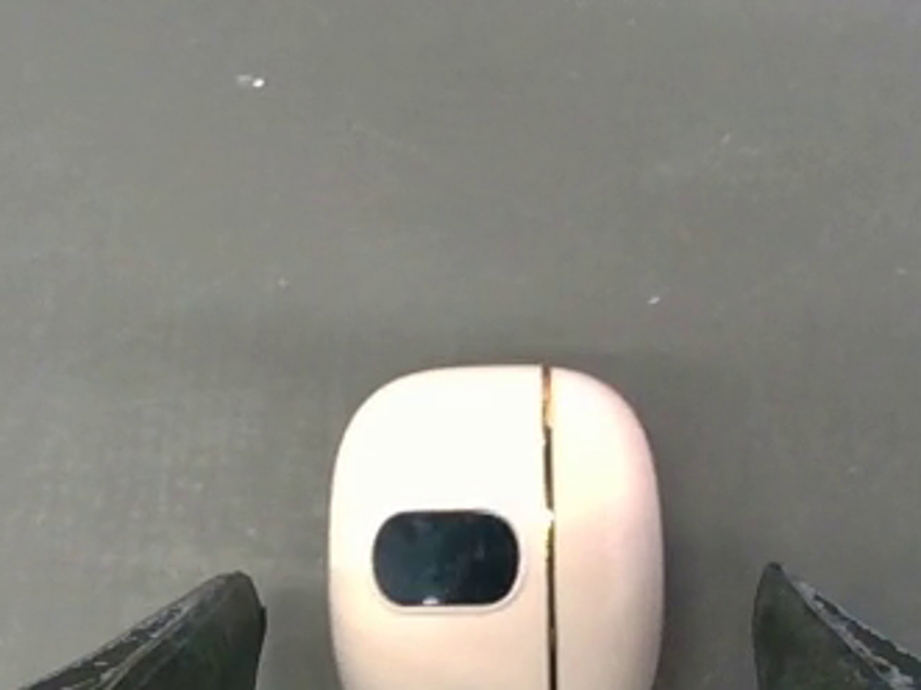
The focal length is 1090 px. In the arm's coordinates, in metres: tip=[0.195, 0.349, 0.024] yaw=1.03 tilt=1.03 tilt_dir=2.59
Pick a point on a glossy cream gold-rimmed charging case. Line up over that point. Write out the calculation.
Glossy cream gold-rimmed charging case: pixel (493, 491)
Going straight down, the gripper lands at: (506, 607)
Gap right in the image ≈ -0.002 m
Gap up in the image ≈ 0.014 m
Image right, in the arm's axes = (cos(yaw), sin(yaw)) = (cos(1.03), sin(1.03)) = (0.515, 0.857)
Image up, in the arm's axes = (-sin(yaw), cos(yaw)) = (-0.857, 0.515)
Move = gap right × image right + gap up × image up = -0.002 × (0.515, 0.857) + 0.014 × (-0.857, 0.515) = (-0.013, 0.005) m
Goal = tip + move = (0.195, 0.349) + (-0.013, 0.005) = (0.182, 0.354) m
Distance to move = √((-0.013)² + 0.005²) = 0.014 m
Lined up to begin with (within 0.02 m)? 0.014 < 0.02, so yes
